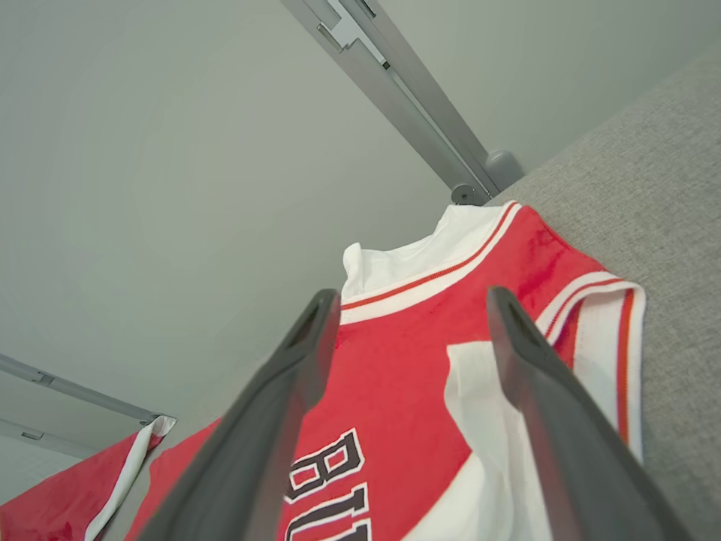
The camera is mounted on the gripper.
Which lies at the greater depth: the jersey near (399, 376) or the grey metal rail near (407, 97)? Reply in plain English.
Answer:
Of the pair the jersey near (399, 376) and the grey metal rail near (407, 97), the one farther out is the grey metal rail.
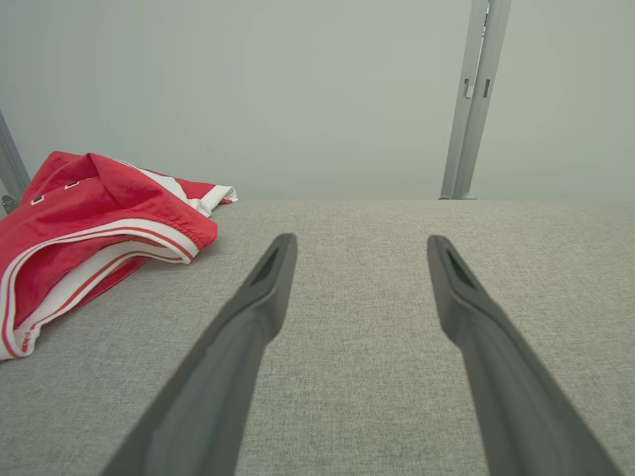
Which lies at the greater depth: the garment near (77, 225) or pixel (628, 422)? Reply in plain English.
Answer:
Of the pair the garment near (77, 225) and pixel (628, 422), the one farther out is the garment near (77, 225).
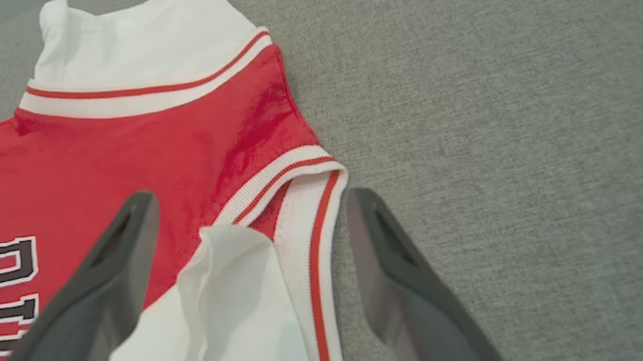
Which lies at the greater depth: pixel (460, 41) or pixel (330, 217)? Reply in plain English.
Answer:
Of the pair pixel (460, 41) and pixel (330, 217), the one farther out is pixel (460, 41).
